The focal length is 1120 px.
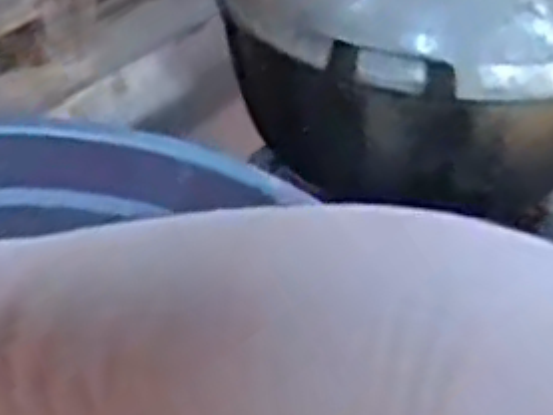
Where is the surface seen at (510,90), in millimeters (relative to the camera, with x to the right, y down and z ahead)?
(201, -101, 952)

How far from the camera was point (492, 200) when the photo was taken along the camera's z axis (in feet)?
3.504

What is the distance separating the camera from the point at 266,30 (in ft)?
3.352

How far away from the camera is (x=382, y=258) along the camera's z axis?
296mm

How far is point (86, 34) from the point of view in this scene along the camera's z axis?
1.286 meters

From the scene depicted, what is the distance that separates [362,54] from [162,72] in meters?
0.463

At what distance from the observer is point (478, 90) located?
0.945 metres

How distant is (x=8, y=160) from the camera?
2.067 feet

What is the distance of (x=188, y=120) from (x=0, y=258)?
3.503 ft

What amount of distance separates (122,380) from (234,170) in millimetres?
317

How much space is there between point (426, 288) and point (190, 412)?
0.227 ft

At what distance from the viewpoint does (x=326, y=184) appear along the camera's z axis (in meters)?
1.079

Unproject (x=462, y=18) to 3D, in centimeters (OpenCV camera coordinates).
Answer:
(16.2, -16.5, 96.5)

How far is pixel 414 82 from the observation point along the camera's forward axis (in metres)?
0.940

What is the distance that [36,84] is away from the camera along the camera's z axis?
126.0cm

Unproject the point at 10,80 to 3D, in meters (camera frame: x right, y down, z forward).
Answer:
(-0.294, -0.142, 1.257)
